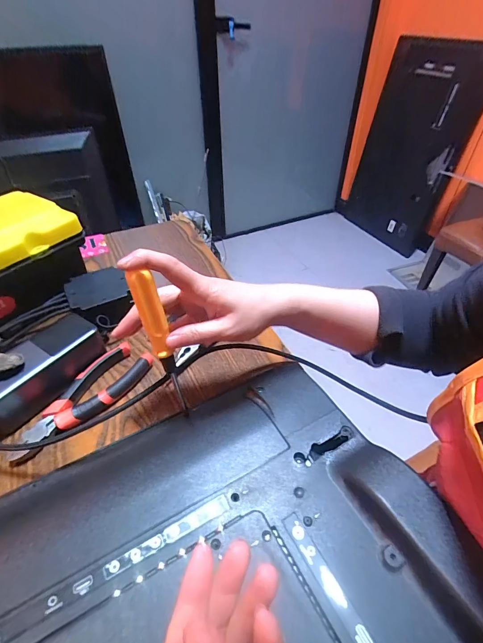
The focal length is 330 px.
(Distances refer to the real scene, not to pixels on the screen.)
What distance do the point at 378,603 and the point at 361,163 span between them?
6.428ft

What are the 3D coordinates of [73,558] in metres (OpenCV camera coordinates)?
(-0.111, 0.157, 0.221)

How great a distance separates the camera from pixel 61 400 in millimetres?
343

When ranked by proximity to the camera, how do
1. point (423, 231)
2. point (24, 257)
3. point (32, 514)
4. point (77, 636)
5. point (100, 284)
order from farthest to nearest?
point (423, 231) > point (100, 284) > point (24, 257) > point (32, 514) > point (77, 636)

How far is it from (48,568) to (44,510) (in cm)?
4.7

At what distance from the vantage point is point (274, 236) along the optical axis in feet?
6.211

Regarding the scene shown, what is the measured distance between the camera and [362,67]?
1.470m

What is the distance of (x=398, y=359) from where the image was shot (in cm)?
35.0

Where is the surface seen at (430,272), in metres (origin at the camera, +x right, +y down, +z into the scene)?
(0.720, -0.188, 1.276)

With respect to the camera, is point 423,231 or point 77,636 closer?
point 77,636

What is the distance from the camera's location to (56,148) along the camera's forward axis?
1178 millimetres

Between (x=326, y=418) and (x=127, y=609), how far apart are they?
19.2cm

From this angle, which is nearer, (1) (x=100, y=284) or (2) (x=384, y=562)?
(2) (x=384, y=562)

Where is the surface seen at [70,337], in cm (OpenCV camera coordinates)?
(-19.7, 1.9, 38.6)

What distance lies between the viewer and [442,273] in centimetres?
143.9

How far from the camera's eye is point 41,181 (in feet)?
4.246

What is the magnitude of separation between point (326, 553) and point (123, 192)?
1702 mm

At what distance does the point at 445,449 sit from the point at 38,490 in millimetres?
315

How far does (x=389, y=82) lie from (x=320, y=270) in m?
0.874

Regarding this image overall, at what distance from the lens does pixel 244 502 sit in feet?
0.816

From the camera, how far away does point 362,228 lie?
5.958 feet

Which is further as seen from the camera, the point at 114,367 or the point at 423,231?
the point at 423,231

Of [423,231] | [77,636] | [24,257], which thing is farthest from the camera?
[423,231]
